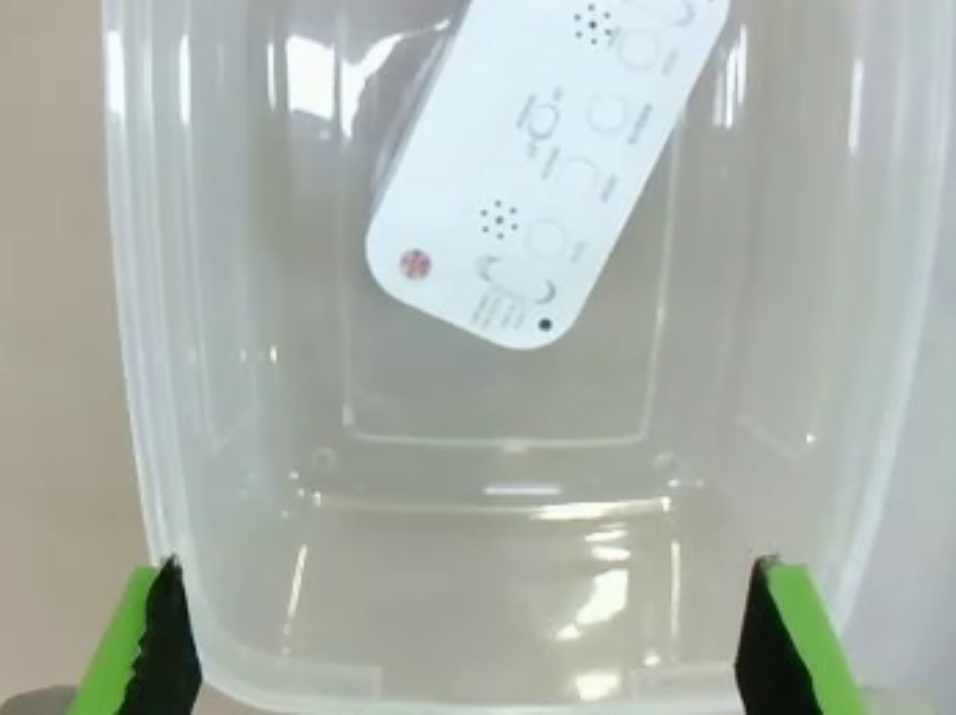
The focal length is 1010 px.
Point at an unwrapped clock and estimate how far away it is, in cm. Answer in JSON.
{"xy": [553, 111], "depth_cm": 28.7}
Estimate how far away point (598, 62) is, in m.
0.283
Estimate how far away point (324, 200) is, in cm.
35.0
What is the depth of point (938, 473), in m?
1.269
